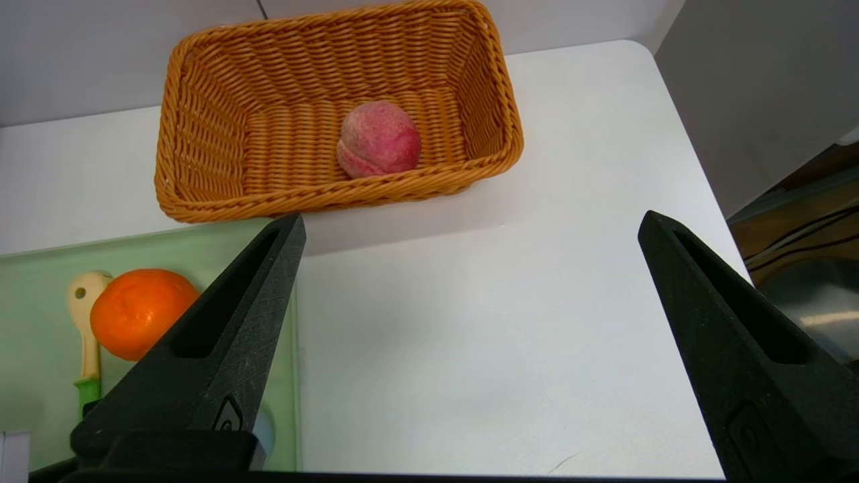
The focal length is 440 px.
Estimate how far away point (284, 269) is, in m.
0.101
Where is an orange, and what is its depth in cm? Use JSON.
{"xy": [147, 297], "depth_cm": 32.2}
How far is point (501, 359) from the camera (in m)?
0.368
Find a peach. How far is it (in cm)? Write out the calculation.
Pixel: (380, 136)
Endpoints: (337, 143), (418, 133)
Size in pixels = sqrt((418 - 337)^2 + (143 - 133)^2) = 82 px
Physical size ≈ 7.0 cm
Distance from the camera = focal length * physical size / size in pixels = 440 * 7.0 / 82 = 37.6 cm
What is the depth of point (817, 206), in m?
1.169
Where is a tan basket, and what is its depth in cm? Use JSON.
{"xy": [270, 78], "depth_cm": 43.7}
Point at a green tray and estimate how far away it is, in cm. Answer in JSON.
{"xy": [195, 250], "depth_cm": 41.3}
